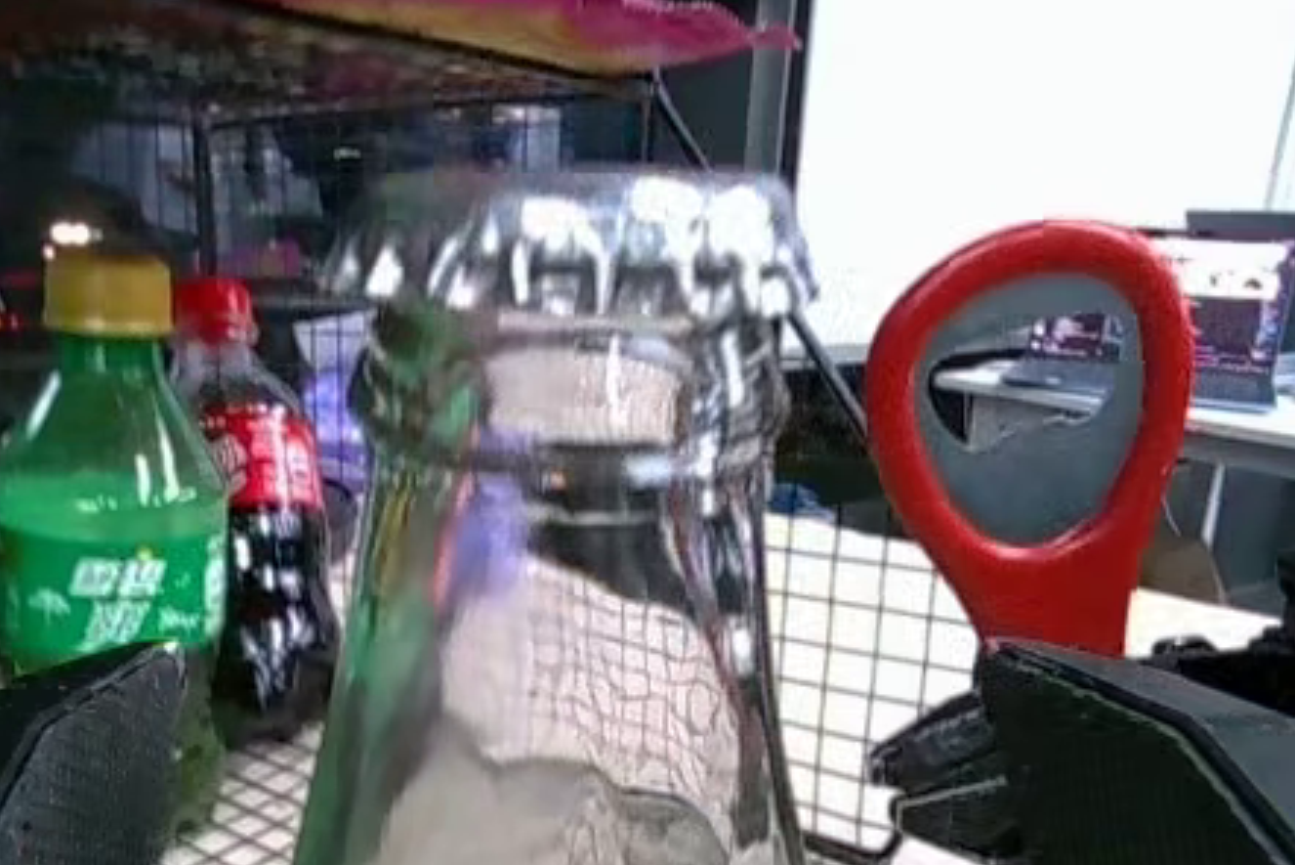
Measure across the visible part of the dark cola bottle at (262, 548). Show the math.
Actual span ~ 15.9 cm
Endpoints: (231, 283), (284, 735)
Span in the image = sqrt((284 - 231)**2 + (735 - 283)**2) = 455 px
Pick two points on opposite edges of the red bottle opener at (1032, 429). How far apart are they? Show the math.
Actual span ~ 3.9 cm
Endpoints: (868, 408), (1176, 448)
Span in the image = sqrt((1176 - 868)**2 + (448 - 408)**2) = 311 px
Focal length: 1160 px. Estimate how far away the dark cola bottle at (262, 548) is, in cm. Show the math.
Depth = focal length * actual span / span in the image = 1160 * 15.9 / 455 = 40.5 cm
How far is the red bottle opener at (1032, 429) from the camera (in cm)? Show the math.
Depth = focal length * actual span / span in the image = 1160 * 3.9 / 311 = 14.5 cm
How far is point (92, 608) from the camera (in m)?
0.287
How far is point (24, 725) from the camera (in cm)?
7.6
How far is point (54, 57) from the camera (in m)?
0.283
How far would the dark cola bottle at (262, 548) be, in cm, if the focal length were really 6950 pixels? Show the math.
Depth = focal length * actual span / span in the image = 6950 * 15.9 / 455 = 242.9 cm
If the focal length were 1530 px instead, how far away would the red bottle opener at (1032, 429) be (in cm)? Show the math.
Depth = focal length * actual span / span in the image = 1530 * 3.9 / 311 = 19.2 cm
